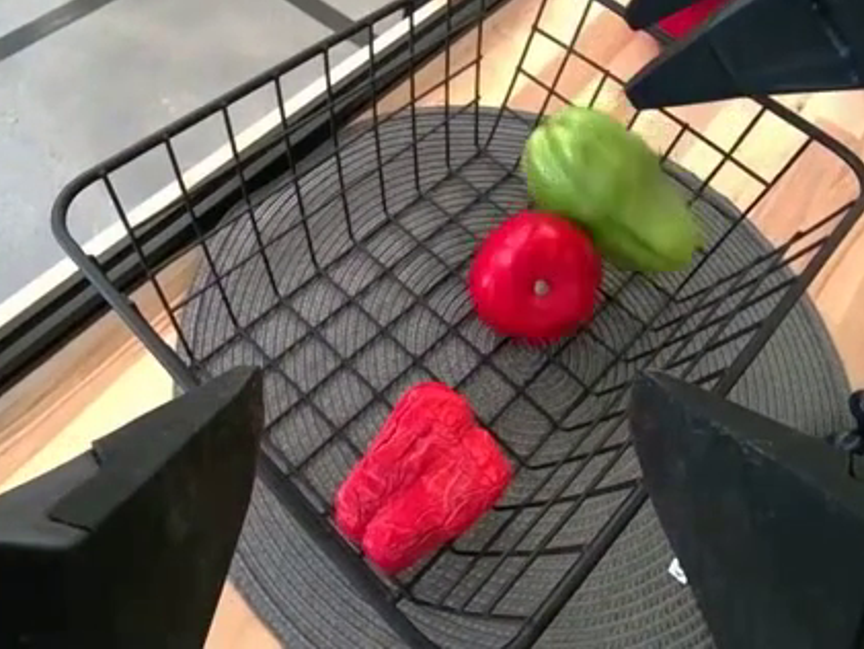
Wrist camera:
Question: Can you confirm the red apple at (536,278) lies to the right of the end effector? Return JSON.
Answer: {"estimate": true}

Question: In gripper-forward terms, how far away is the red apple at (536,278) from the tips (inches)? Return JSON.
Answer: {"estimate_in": 8.5}

